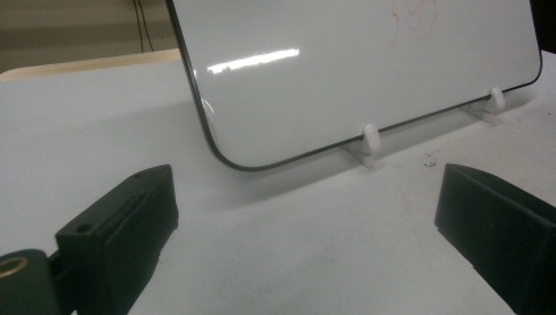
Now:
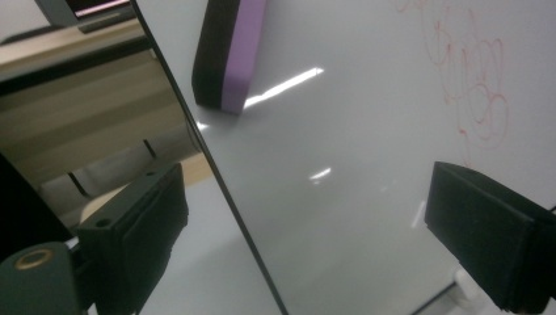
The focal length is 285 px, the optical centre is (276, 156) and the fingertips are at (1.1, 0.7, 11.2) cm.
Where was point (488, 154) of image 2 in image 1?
[413, 42]
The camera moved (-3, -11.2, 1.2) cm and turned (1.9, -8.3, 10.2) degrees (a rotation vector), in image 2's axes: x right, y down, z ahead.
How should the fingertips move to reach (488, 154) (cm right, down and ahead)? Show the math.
Match in image 1: (413, 42)
Lens distortion: small
With the camera's turn undone = (413, 42) rotated by (-1.9, 8.3, -10.2) degrees = (441, 17)
Disparity in y = 17 - 154 = -137 px
Pixels from centre = 17 - 156 = -139 px
Depth = (focal length × move down - pixels from centre × move ahead) / disparity = (285 × (-11.2) - (-139) × 1.2) / (-137) = (-3192 - (-166.8)) / (-137) = -3025.2 / (-137) = 22.1 cm
Right of the camera = (x - centre x) × depth / focal length = (488 - 276) × 22.1 / 285 = 16.4 cm
Down from the camera = (y - centre y) × depth / focal length = (154 - 156) × 22.1 / 285 = -0.2 cm
Offset = (right, down, depth) - fingertips = (16.4, -0.2, 22.1) - (1.1, 0.7, 11.2) = (15.3, -0.9, 10.9) cm
Would closing now pinch that exact spot? no
